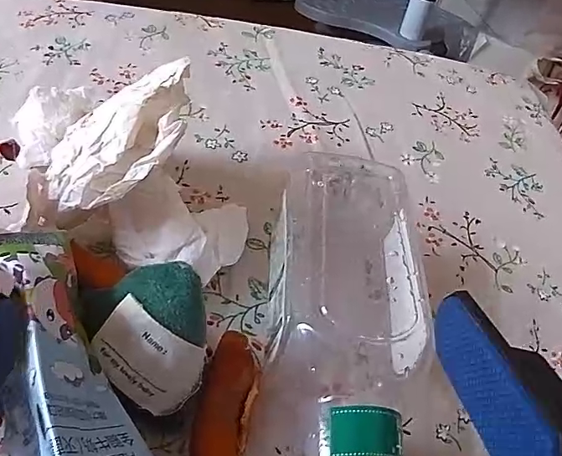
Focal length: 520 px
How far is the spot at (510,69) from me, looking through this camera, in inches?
36.3 inches

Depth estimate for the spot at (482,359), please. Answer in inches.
3.8 inches

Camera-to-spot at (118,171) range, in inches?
7.6 inches

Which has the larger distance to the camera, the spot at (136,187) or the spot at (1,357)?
the spot at (136,187)

